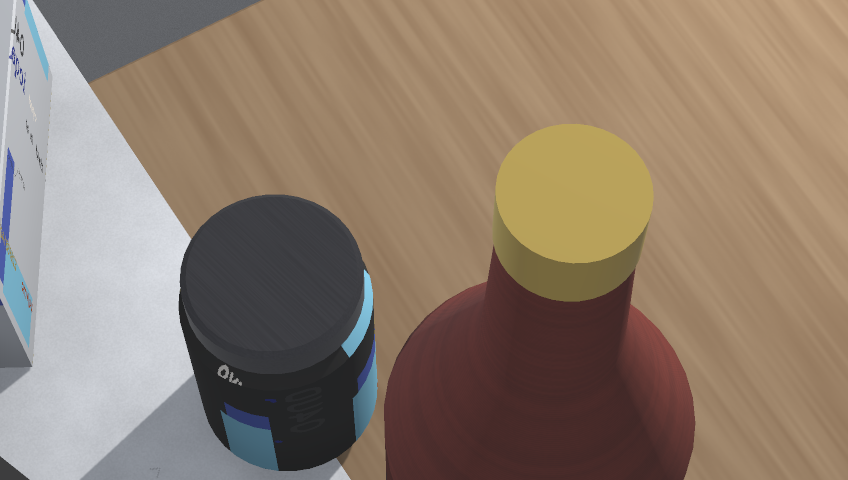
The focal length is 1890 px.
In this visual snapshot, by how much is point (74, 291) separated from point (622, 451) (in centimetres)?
30.7

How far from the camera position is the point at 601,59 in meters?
0.727

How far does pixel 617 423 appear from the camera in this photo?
16.54 inches

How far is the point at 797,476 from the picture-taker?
65.1cm

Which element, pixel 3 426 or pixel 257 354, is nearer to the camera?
pixel 257 354

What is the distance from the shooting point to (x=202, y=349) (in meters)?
0.581

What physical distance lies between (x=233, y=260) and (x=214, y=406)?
62 millimetres

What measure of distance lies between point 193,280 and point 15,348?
0.109 m

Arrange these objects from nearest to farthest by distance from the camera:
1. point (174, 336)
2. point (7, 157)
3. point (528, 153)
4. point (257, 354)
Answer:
point (528, 153) < point (257, 354) < point (7, 157) < point (174, 336)

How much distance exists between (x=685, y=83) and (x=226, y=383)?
0.237m

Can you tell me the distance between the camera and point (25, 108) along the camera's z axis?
0.665 meters

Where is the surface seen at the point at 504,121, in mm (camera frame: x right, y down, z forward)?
(30, -45, 714)

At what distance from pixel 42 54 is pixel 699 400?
27.2 centimetres

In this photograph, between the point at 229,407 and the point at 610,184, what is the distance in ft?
0.887

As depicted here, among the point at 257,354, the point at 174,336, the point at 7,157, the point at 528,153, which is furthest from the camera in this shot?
the point at 174,336

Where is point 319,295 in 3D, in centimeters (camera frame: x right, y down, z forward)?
(-3.2, 1.7, 57.0)

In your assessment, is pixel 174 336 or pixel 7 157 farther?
pixel 174 336

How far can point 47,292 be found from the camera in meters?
0.680

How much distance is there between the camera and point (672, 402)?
1.453ft

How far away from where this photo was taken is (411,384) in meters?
0.447

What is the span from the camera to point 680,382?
0.454 meters

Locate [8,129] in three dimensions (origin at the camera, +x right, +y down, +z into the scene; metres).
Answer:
(-0.140, -0.037, 0.634)

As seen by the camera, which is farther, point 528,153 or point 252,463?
point 252,463
